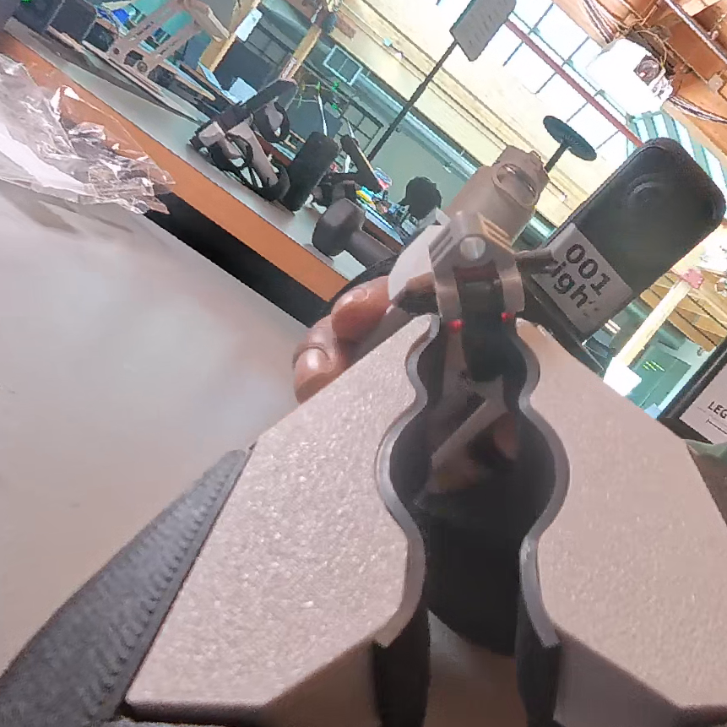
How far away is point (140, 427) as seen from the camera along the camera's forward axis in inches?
13.06

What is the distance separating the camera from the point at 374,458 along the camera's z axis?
0.095 metres

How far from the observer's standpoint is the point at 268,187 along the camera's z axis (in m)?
0.891

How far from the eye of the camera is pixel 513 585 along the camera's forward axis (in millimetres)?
352

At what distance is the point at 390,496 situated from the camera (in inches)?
3.46

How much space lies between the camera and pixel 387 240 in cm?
283.8

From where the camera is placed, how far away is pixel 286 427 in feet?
0.339
